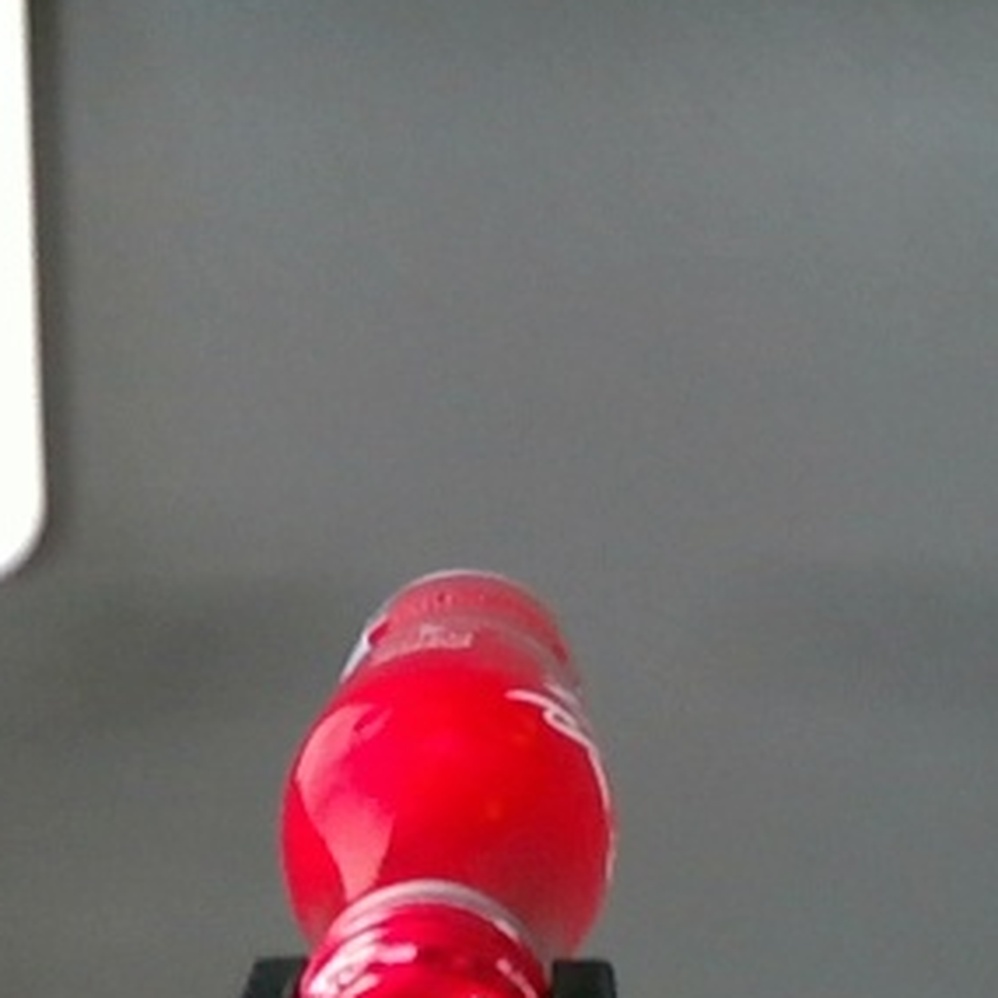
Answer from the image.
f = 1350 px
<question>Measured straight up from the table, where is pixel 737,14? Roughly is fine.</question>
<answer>0 millimetres</answer>
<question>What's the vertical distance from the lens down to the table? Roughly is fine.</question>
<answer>498 millimetres</answer>
